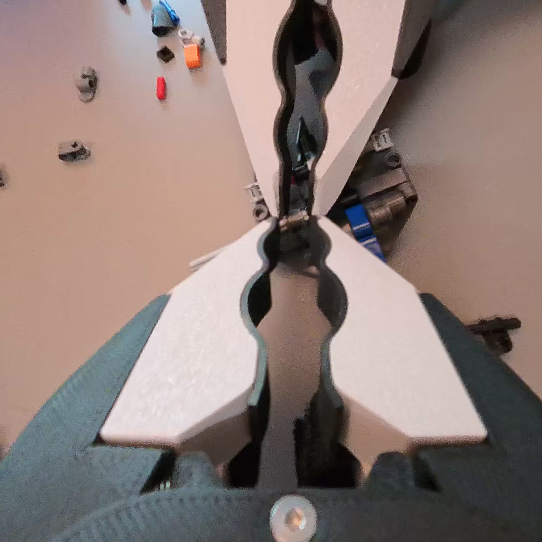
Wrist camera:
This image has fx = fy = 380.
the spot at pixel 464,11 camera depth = 22.5 centimetres.
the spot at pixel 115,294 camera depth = 18.9 centimetres.
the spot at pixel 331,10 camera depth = 12.5 centimetres.
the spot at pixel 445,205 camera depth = 18.2 centimetres.
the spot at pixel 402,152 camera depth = 19.6 centimetres.
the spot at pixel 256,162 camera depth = 14.9 centimetres.
